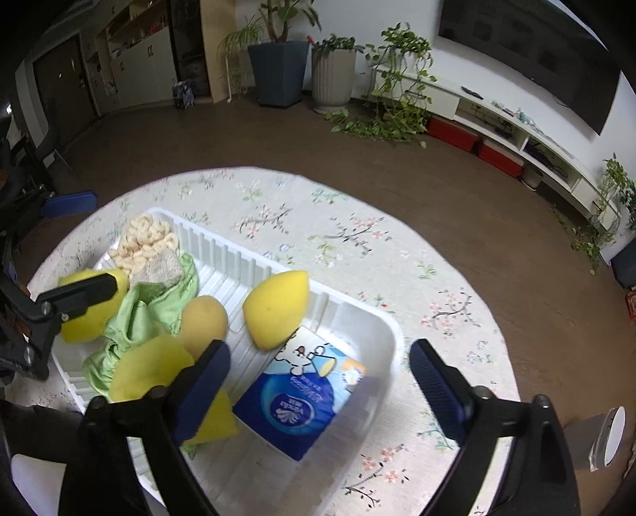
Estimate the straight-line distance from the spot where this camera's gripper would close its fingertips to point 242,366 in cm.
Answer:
7.2

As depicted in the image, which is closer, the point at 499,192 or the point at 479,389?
the point at 479,389

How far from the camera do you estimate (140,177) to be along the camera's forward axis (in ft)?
3.545

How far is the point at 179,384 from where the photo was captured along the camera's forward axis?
68 millimetres

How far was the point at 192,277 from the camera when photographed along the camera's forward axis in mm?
185

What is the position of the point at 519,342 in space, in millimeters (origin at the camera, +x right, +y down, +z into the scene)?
(718, 237, 628)

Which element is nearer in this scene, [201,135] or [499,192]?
[499,192]

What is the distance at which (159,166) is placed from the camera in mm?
1119

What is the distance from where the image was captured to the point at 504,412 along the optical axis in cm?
5.0

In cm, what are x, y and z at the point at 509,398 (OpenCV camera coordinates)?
(16.9, 10.9, 14.6)

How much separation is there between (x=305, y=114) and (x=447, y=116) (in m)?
0.921

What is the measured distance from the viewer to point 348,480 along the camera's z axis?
12.3 centimetres

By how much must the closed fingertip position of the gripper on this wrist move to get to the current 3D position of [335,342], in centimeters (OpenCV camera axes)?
(1.1, 1.3, 4.7)

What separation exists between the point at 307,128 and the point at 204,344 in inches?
57.71

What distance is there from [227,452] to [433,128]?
5.786 feet

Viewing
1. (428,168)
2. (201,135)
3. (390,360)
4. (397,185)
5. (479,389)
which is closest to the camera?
(479,389)

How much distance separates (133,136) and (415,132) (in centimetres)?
231.1

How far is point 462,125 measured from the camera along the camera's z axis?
3.783 ft

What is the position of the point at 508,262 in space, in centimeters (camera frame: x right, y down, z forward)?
(80.8, -5.9, 80.9)

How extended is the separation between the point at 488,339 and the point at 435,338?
0.059 meters

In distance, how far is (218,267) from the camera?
0.201 m

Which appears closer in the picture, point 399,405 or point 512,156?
point 399,405

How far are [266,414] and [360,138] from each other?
1427 mm

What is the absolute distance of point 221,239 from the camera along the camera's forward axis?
18.7 cm

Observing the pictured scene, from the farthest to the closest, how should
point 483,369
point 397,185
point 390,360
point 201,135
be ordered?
1. point 201,135
2. point 397,185
3. point 483,369
4. point 390,360

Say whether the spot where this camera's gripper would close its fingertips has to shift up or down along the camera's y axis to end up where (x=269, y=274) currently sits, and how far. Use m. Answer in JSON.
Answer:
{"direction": "up", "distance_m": 0.038}

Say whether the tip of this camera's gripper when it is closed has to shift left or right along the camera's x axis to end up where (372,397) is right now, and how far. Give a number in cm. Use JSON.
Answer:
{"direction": "right", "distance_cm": 3.1}
